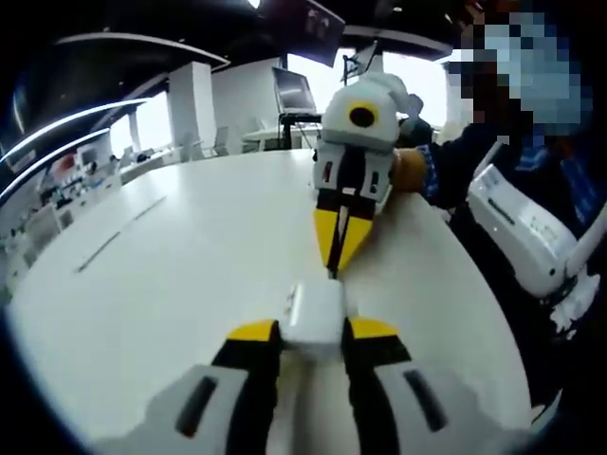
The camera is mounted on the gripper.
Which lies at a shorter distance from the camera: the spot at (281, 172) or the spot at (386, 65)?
The spot at (281, 172).
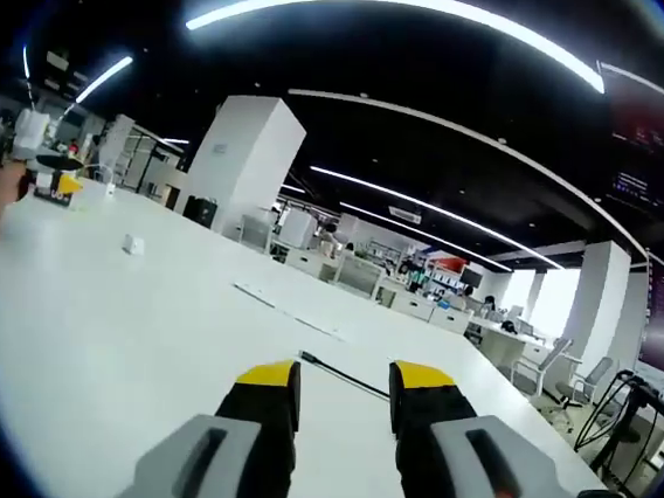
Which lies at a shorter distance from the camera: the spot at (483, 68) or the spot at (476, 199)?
The spot at (483, 68).
